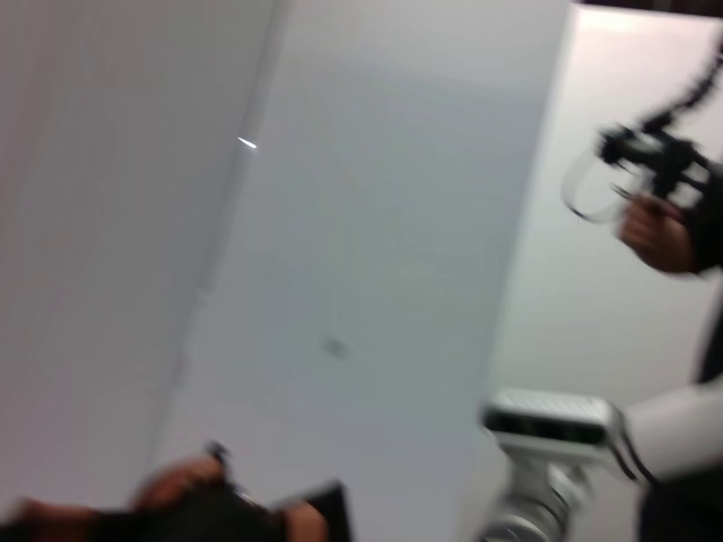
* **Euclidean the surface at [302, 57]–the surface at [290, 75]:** 1 inch
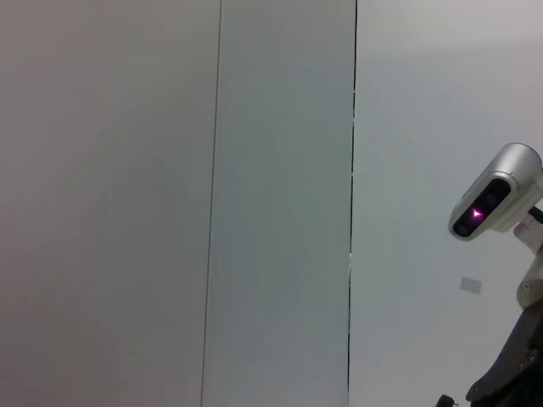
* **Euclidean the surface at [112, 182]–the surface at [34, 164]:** 3 inches
